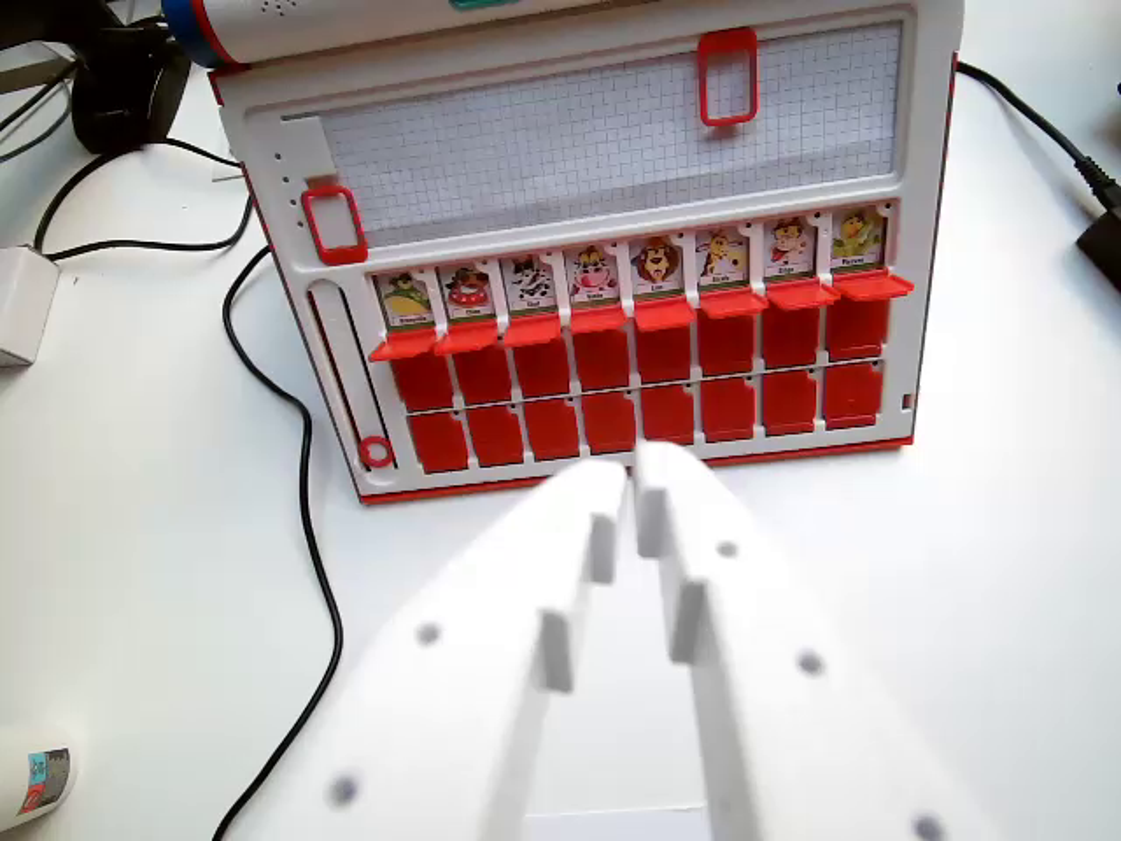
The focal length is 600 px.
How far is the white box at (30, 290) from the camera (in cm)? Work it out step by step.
True span ≈ 8.4 cm
Opposite edges: (30, 249), (30, 365)
Span in the image = 365 - 249 = 116 px
Distance = focal length * true span / span in the image = 600 * 8.4 / 116 = 43.4 cm
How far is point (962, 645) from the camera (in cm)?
29.4
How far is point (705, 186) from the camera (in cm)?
27.2
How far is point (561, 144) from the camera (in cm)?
26.4
